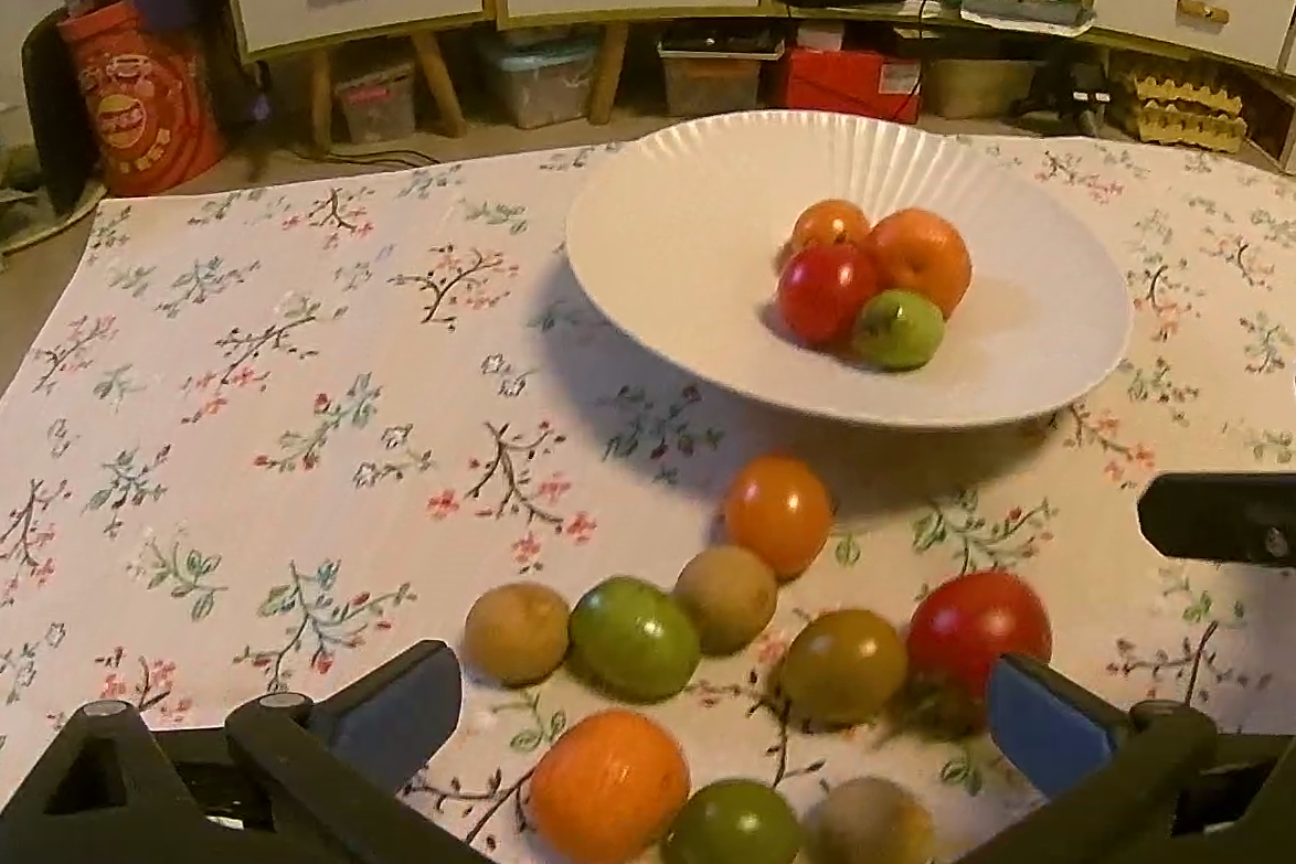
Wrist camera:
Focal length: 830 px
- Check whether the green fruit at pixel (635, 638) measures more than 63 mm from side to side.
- No
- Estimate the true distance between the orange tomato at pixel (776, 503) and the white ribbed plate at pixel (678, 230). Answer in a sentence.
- I'd say 139 mm.
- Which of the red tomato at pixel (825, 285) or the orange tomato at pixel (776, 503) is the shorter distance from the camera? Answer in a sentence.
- I'd say the orange tomato.
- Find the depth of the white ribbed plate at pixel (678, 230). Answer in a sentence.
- The white ribbed plate at pixel (678, 230) sits about 314 mm away.
